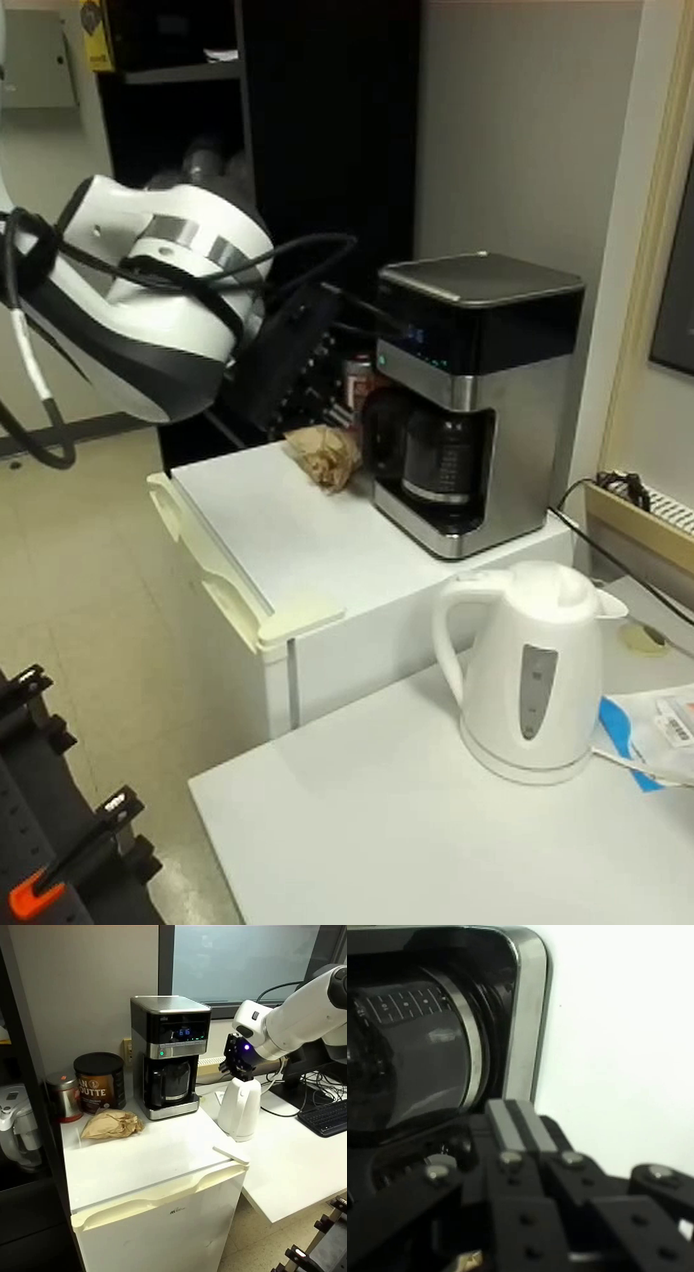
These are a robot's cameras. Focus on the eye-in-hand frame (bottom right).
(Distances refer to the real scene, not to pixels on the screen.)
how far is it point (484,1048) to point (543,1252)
approx. 31.1 cm
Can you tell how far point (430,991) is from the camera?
approx. 37.2 cm
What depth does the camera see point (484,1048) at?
approx. 39.5 cm
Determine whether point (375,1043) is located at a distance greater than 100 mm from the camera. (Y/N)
Y
